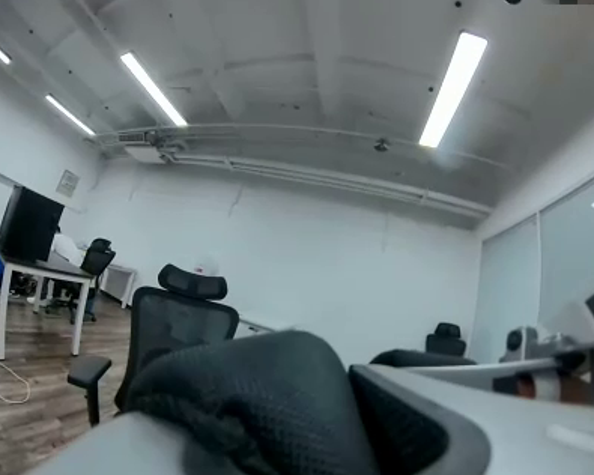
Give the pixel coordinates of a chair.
(173,314)
